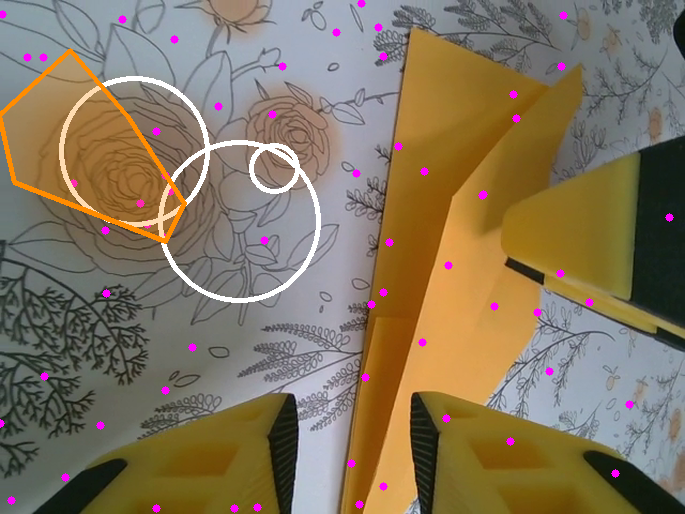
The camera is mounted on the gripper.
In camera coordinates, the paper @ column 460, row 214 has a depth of 5.2 inches.
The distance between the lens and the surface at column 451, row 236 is 5.1 inches.
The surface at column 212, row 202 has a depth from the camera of 4.2 inches.
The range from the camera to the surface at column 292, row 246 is 4.7 inches.
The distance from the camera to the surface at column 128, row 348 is 3.8 inches.
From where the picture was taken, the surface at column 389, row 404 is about 5.4 inches away.
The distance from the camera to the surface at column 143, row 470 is 2.4 inches.
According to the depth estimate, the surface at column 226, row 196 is 4.3 inches from the camera.
